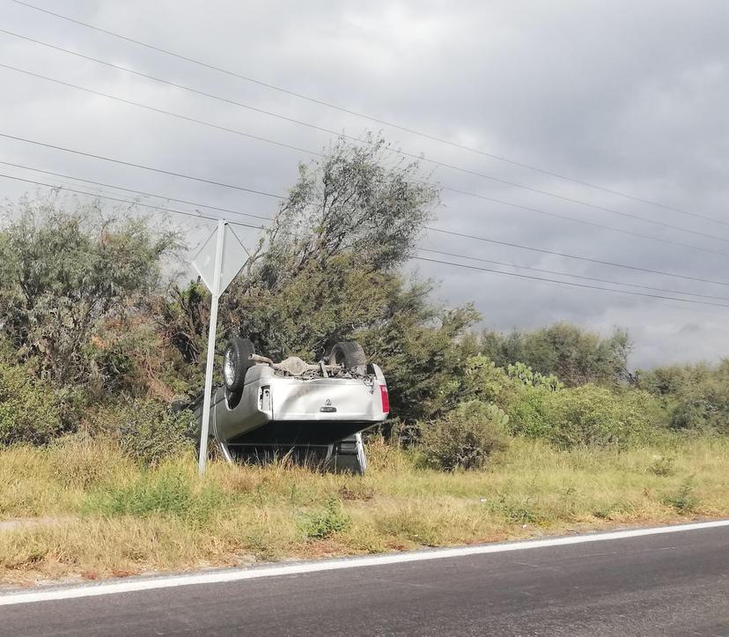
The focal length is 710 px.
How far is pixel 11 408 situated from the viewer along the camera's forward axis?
10.5m

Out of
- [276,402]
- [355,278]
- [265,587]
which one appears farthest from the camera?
[355,278]

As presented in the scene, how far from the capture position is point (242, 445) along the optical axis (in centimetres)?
982

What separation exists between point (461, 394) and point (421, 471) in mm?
4128

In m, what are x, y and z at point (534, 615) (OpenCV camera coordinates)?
(1.03, 1.80, 4.31)

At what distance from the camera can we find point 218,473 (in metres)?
8.51

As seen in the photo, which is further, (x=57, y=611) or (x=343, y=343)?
(x=343, y=343)

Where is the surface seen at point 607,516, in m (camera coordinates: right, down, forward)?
(2.86, 2.33, 8.37)

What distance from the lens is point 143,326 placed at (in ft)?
46.5

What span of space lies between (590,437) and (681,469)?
2.90 meters

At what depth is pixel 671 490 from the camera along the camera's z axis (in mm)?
10555

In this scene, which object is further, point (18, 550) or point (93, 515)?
point (93, 515)

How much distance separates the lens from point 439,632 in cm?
391

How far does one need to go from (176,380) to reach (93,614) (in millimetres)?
10277

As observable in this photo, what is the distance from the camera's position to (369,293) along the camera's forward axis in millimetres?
14594

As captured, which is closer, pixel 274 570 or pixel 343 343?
pixel 274 570

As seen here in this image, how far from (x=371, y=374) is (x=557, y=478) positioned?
149 inches

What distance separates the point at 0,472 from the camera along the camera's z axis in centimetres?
820

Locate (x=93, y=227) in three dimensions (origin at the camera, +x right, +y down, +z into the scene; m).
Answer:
(-5.37, -1.80, 14.09)

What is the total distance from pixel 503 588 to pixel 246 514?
2733 millimetres

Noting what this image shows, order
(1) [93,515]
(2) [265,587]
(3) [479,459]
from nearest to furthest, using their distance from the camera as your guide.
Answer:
1. (2) [265,587]
2. (1) [93,515]
3. (3) [479,459]

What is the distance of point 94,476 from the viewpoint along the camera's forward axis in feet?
27.1

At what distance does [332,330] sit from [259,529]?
769cm
